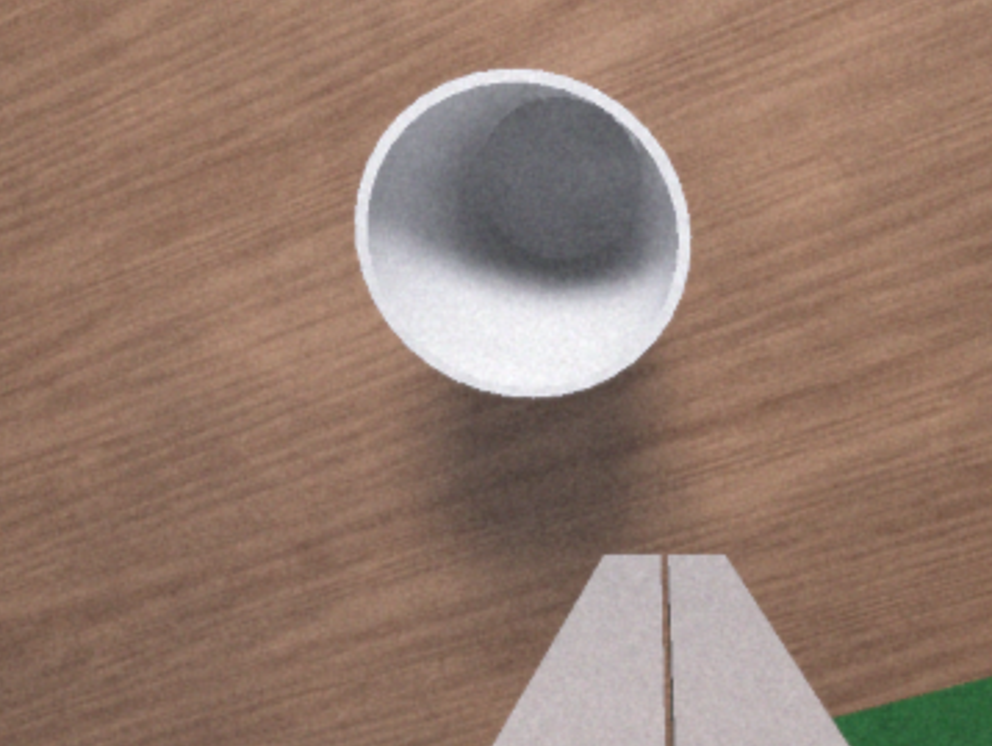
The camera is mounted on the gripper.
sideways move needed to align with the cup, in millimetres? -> left by 46 millimeters
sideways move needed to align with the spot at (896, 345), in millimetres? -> right by 85 millimeters
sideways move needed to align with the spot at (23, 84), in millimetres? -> left by 217 millimeters
